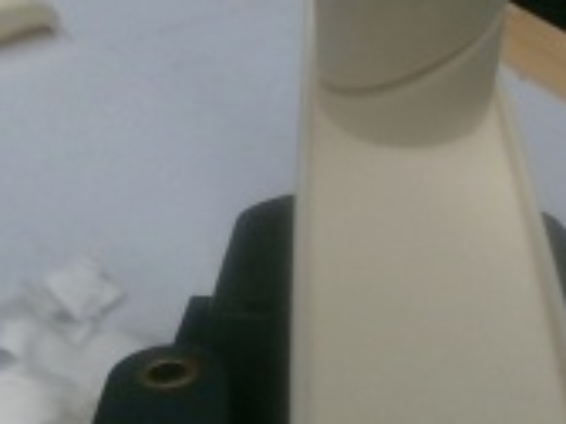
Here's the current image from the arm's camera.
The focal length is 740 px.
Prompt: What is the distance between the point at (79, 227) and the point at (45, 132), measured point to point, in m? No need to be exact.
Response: 0.05 metres

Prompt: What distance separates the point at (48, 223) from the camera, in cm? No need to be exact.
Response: 25 centimetres

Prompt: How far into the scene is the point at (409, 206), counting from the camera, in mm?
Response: 90 millimetres

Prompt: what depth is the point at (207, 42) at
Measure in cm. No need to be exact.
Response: 34 centimetres

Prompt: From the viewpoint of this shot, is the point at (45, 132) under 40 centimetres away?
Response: yes

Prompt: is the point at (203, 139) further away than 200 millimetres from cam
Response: yes

